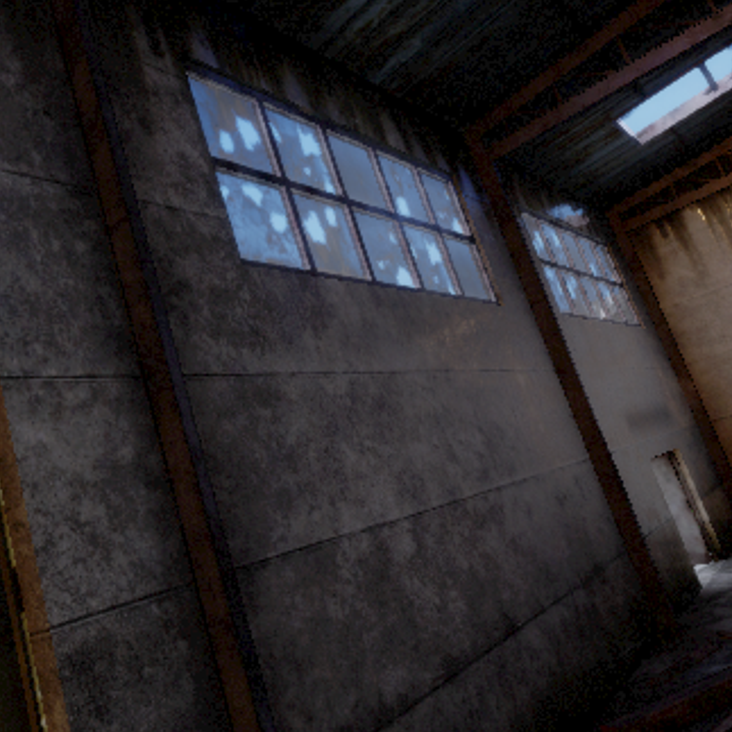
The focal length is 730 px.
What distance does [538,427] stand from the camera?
9936 millimetres

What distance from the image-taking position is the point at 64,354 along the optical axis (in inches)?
159

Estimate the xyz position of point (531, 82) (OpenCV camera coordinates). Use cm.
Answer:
(234, -426, 1157)

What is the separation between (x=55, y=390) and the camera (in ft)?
12.8

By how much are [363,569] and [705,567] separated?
11.6 m

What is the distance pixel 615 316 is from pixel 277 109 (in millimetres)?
30072

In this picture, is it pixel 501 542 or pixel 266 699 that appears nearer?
pixel 266 699

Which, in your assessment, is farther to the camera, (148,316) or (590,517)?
(590,517)

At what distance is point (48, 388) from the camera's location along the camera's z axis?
3867 millimetres

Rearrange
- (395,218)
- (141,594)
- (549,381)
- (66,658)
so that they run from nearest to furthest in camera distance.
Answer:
(66,658) → (141,594) → (395,218) → (549,381)

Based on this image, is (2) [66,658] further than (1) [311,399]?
No

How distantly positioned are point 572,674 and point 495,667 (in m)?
1.63

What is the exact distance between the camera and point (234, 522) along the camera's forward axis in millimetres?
4738

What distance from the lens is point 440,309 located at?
8.81 meters

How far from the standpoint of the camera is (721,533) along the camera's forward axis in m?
15.8

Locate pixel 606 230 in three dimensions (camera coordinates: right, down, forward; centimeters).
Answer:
(534, -317, 1828)

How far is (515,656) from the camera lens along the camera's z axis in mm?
7219

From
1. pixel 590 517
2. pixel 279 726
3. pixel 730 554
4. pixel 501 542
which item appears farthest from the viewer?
pixel 730 554

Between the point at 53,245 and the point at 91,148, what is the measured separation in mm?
939

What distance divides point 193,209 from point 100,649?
133 inches

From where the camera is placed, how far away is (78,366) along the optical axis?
13.4ft

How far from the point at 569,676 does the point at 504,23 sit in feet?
25.8

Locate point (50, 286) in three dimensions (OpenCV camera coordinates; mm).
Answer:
(-1926, -486, 4134)
